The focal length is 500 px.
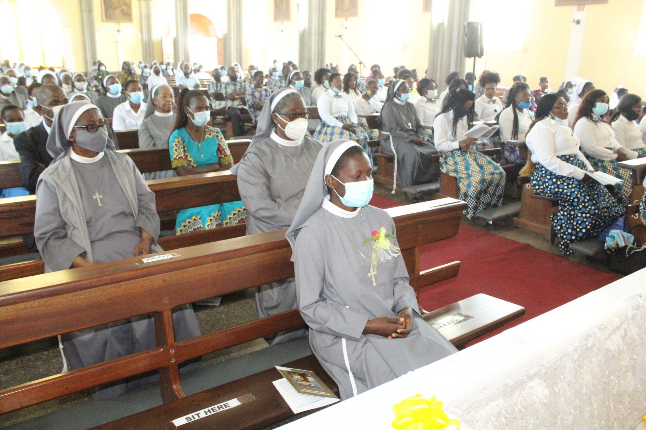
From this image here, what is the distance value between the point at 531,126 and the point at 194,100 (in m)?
2.99

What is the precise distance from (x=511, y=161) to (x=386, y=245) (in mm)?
4298

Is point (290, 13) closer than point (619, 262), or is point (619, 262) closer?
point (619, 262)

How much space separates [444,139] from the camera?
17.9ft

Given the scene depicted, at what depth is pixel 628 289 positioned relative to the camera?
4.97ft

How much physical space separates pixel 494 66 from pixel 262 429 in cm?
1540

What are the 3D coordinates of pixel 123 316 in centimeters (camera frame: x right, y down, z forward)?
(-70, 36, 176)

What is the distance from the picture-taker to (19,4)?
878 inches

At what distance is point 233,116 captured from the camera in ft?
33.4

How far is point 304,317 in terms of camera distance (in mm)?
1920

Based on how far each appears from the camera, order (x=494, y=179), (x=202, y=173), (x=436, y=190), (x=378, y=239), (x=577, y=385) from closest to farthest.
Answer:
(x=577, y=385) → (x=378, y=239) → (x=202, y=173) → (x=494, y=179) → (x=436, y=190)

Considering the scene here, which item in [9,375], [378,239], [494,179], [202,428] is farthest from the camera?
[494,179]

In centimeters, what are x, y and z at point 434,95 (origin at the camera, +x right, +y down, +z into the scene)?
(172, -184, 779)

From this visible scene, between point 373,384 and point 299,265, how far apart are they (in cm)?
52

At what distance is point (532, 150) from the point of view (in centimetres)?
452

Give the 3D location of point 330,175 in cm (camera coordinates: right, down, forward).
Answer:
(3, -15, 199)

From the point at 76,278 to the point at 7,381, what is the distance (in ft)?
4.83

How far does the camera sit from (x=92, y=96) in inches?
399

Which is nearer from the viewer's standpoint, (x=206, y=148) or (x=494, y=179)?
(x=206, y=148)

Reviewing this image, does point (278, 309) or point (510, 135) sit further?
point (510, 135)

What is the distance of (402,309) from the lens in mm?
2035

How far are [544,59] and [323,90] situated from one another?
761 centimetres

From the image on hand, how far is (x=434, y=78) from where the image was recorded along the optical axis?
493 inches
